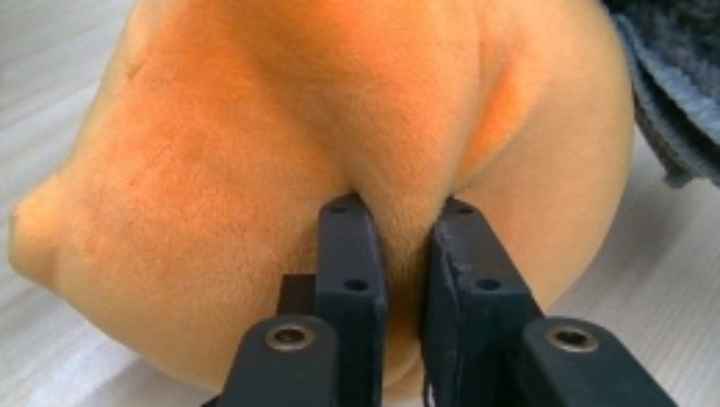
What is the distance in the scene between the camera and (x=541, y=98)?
0.351 ft

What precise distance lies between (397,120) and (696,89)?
0.302 feet

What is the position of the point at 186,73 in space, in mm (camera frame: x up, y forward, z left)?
(22, 99, 29)

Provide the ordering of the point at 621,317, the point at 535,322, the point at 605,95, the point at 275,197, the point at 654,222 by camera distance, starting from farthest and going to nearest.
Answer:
the point at 654,222 → the point at 621,317 → the point at 605,95 → the point at 275,197 → the point at 535,322

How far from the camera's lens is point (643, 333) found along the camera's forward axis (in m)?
0.199

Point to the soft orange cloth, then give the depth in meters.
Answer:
[336,120], 0.093 meters

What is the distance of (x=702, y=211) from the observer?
239 mm

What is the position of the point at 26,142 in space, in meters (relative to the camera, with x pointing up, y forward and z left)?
(0.022, 0.212, 0.120)

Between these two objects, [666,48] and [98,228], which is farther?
[666,48]

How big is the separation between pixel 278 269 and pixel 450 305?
0.031 metres

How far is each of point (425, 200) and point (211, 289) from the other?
38 millimetres

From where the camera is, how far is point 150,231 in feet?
0.324

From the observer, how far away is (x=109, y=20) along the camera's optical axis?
0.262m

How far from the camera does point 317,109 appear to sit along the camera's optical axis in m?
0.094

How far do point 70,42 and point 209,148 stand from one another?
18.8cm

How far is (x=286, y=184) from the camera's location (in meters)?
0.098

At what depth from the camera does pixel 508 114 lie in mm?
104

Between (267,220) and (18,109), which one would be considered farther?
(18,109)
